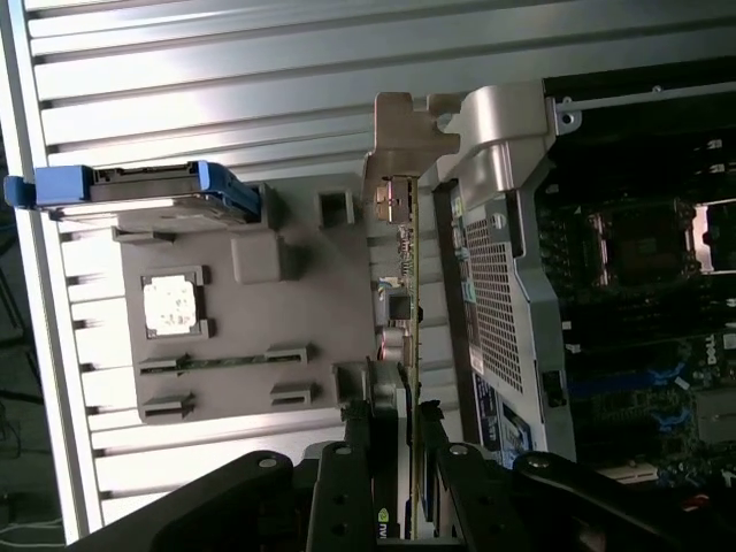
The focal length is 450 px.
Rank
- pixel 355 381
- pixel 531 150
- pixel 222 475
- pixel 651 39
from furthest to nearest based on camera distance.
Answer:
pixel 651 39 → pixel 355 381 → pixel 531 150 → pixel 222 475

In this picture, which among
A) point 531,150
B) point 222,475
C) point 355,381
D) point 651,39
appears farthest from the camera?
point 651,39

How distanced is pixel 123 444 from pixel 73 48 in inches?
14.36

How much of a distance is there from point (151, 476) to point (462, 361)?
306 millimetres

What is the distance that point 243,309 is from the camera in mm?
405

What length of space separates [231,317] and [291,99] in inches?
8.02

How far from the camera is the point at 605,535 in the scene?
0.085 m

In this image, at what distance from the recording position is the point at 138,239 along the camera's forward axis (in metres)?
0.366

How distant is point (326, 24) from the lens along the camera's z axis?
40.5 cm

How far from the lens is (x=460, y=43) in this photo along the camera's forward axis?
40.8cm

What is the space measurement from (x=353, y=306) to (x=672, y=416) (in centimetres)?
29.5

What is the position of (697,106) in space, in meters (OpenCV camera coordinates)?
(0.224, -0.119, 0.303)

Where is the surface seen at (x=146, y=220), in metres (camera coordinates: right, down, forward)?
(-0.147, -0.041, 0.300)

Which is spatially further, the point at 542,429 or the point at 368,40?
the point at 368,40

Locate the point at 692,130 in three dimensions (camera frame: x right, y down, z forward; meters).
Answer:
(0.276, -0.128, 0.378)

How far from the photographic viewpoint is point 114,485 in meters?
0.417

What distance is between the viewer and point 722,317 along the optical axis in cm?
39.0

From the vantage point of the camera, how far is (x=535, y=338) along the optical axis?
24.4 cm

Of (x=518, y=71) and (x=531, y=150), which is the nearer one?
(x=531, y=150)

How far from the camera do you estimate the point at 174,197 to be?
0.255m

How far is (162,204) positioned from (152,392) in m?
0.220

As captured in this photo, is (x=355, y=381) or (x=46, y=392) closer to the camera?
(x=355, y=381)

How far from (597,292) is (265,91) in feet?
1.132
